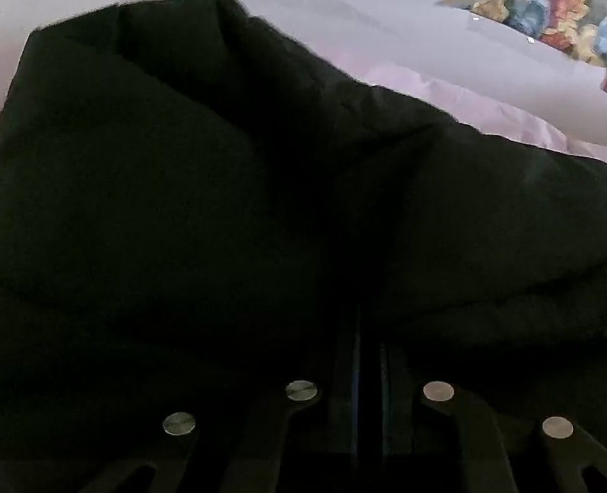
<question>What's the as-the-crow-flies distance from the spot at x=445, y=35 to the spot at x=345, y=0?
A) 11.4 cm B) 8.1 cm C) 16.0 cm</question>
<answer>A</answer>
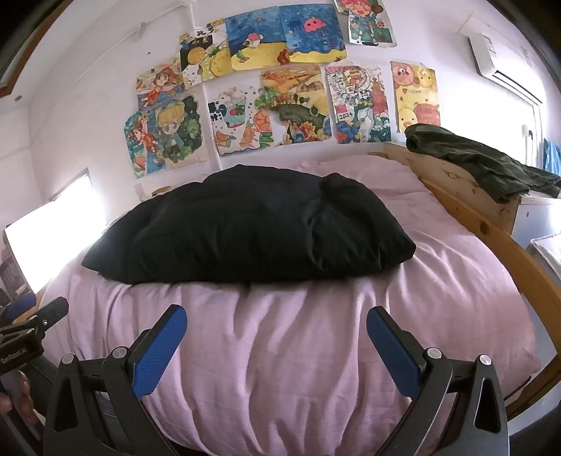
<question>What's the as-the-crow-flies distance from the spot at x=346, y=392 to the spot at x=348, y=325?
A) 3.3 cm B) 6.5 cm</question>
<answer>B</answer>
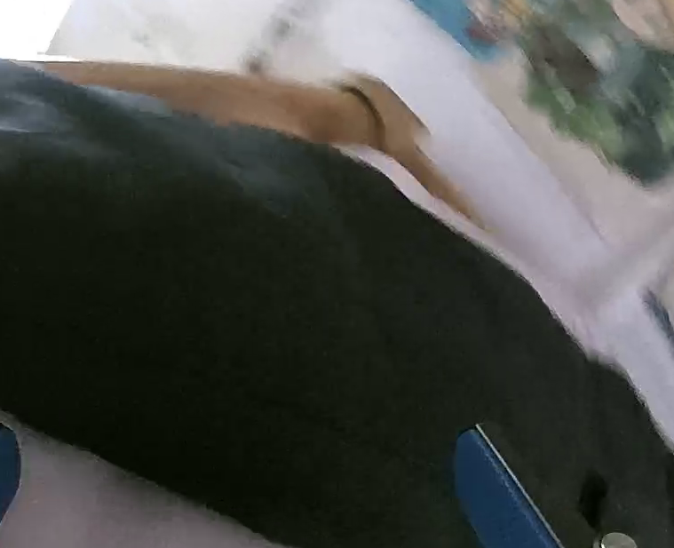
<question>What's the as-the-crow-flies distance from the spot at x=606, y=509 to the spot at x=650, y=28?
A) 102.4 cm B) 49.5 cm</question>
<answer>B</answer>
